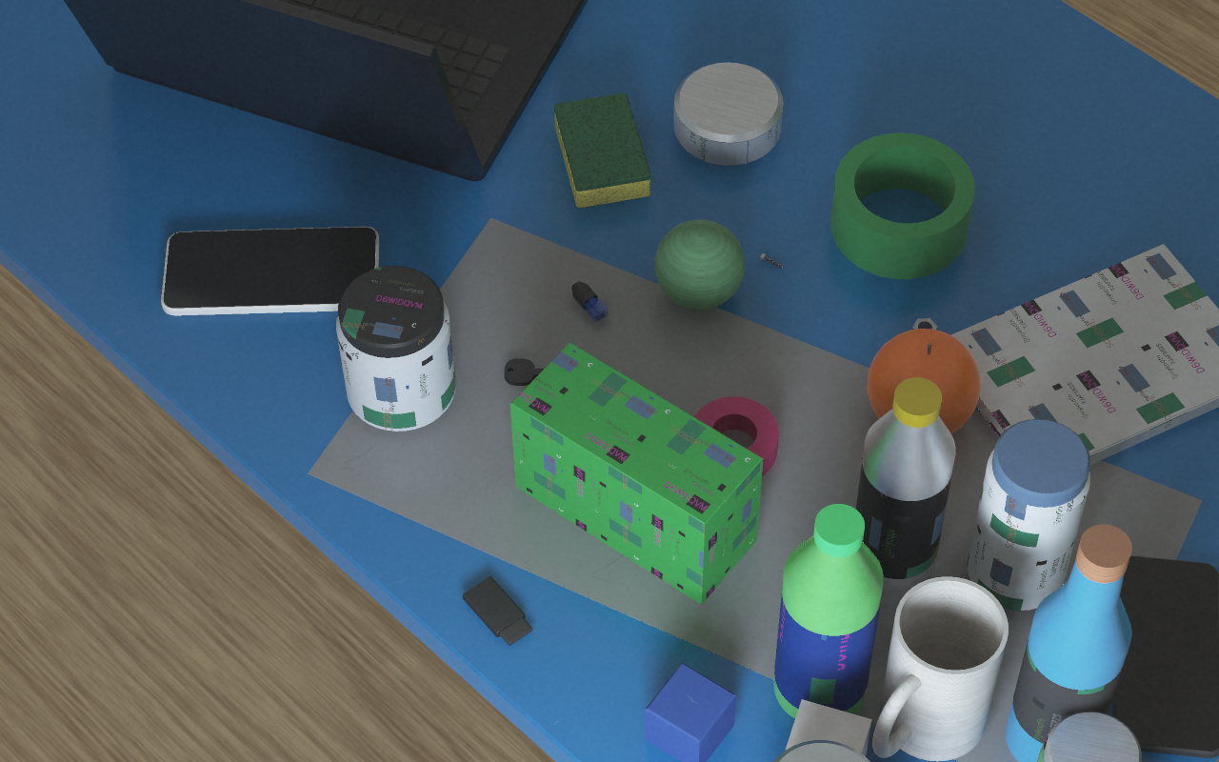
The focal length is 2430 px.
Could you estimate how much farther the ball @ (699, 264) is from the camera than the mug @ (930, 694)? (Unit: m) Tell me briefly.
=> My estimate is 0.24m.
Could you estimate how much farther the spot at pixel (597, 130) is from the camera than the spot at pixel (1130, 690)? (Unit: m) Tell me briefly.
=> My estimate is 0.28m.
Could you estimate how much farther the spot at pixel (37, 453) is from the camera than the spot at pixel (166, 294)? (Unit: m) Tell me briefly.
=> My estimate is 1.07m.
